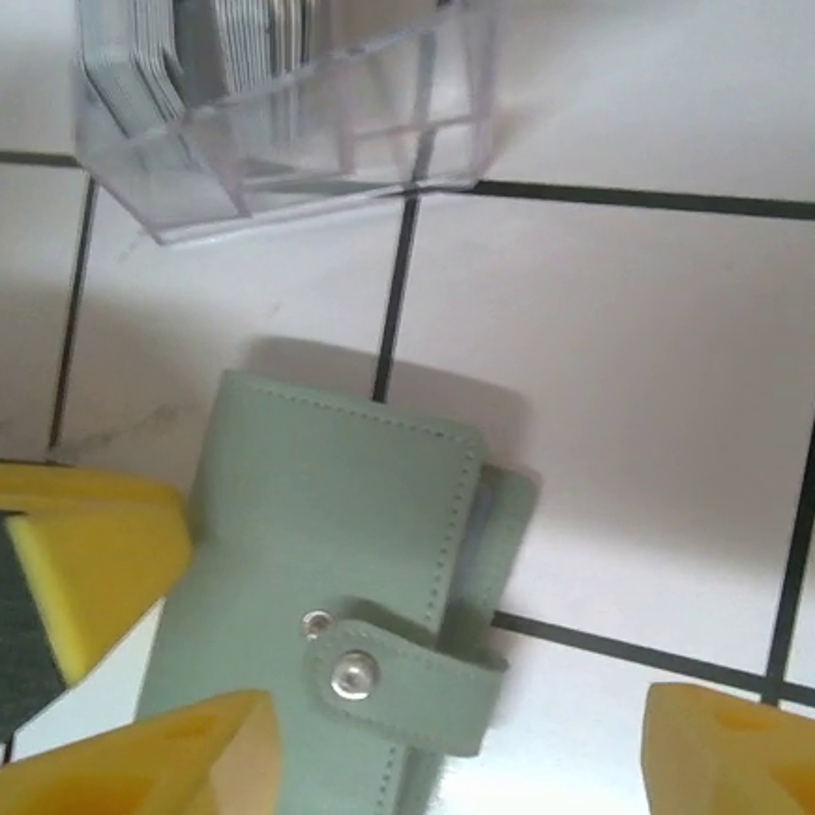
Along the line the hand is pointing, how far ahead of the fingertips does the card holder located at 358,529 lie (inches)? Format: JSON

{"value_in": 2.9}

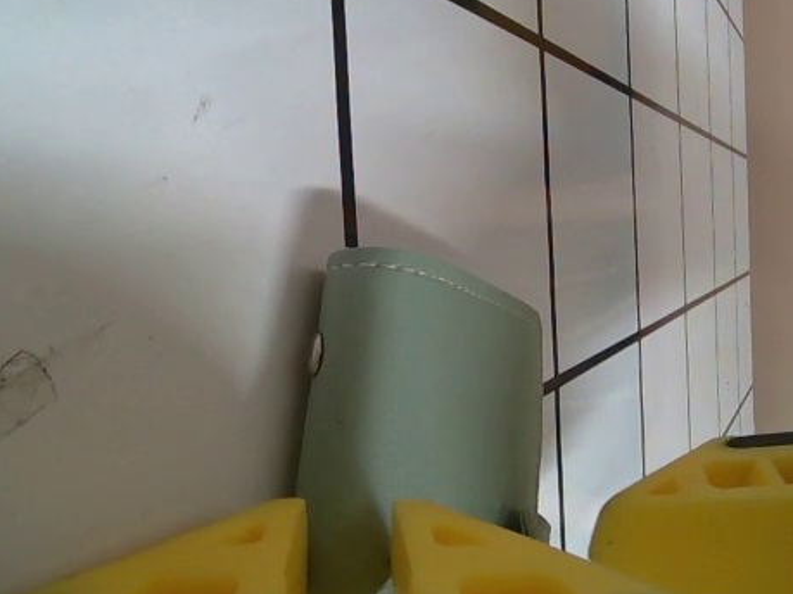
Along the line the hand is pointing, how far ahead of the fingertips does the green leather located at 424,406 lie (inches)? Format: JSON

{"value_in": 0.6}

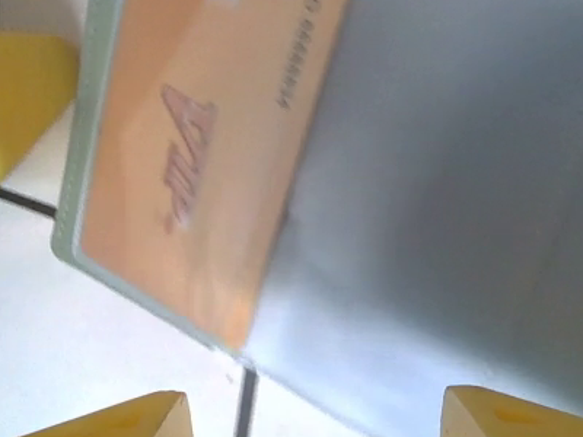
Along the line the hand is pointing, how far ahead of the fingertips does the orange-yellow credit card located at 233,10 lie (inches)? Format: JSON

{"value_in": 2.5}

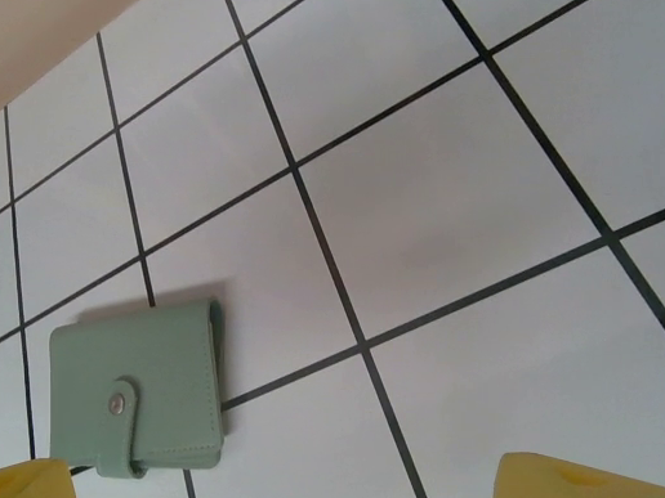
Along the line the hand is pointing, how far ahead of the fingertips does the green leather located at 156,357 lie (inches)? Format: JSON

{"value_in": 5.5}

